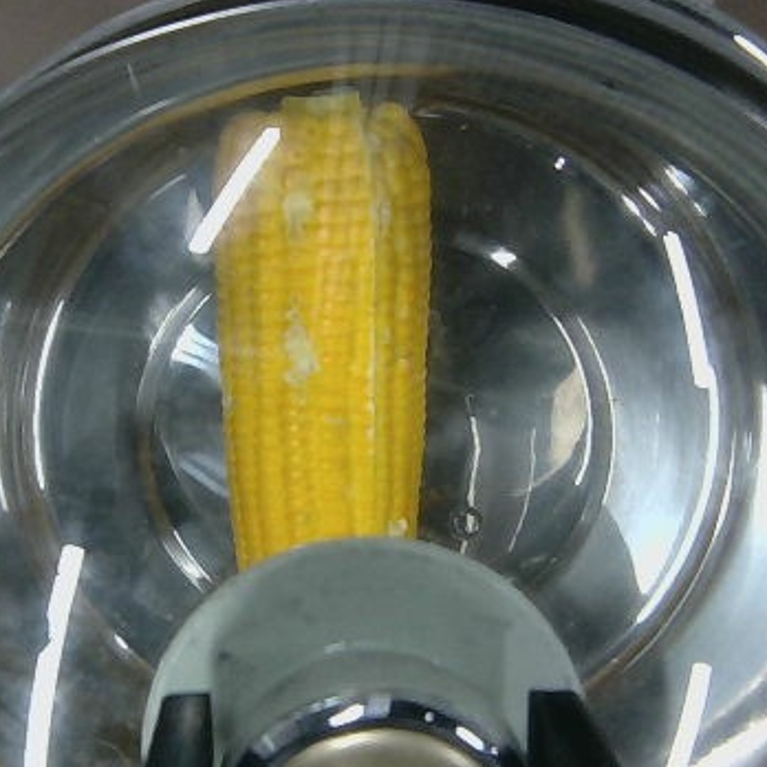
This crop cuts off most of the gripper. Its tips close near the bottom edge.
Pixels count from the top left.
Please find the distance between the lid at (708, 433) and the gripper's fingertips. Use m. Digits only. 0.143
